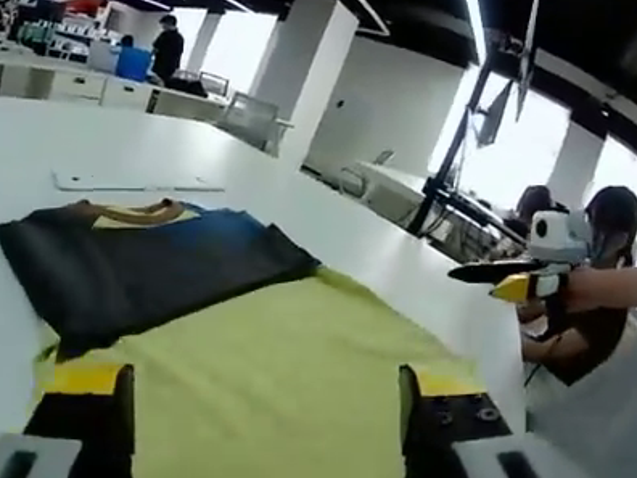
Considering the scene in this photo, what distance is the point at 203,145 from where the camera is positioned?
81.5 cm

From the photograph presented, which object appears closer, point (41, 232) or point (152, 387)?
point (152, 387)

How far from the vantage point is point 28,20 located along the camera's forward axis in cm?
280.0

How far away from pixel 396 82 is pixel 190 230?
506.5 cm

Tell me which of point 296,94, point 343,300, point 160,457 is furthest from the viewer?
point 296,94

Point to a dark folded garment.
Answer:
(143,266)

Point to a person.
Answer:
(602, 250)

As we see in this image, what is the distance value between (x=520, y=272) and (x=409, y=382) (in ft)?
1.145

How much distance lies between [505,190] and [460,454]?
4.718 metres

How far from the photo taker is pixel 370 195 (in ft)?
8.677

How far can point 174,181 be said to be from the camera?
50.5 centimetres

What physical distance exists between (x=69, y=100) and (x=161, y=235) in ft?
6.788

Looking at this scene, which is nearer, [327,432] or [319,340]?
[327,432]

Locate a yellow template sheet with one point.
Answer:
[280,330]

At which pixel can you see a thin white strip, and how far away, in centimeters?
(135,181), 43.9 centimeters

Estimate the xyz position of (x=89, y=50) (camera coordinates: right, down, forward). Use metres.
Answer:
(-1.857, -1.591, 2.022)

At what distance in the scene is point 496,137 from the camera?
4.787ft

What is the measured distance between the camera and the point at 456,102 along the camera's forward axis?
4.361m

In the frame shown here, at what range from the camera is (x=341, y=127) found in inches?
199.44

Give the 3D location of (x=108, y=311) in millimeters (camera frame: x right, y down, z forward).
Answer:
(-143, 52, 198)

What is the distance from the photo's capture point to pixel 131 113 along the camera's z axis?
852 millimetres
